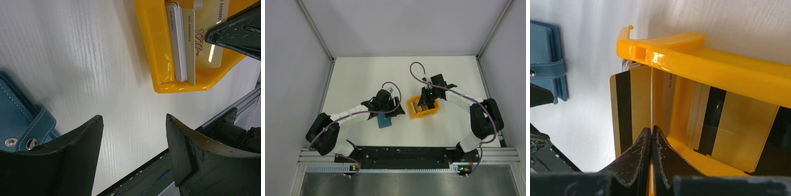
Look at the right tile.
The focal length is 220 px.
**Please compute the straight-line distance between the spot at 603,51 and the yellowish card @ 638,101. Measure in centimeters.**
10.6 centimeters

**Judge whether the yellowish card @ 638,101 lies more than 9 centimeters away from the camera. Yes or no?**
yes

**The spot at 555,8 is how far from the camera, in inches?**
10.2 inches

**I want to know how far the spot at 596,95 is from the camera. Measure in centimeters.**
27.3 centimeters

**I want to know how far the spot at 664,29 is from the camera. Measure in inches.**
7.5 inches

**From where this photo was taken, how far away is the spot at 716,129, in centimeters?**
18.3 centimeters

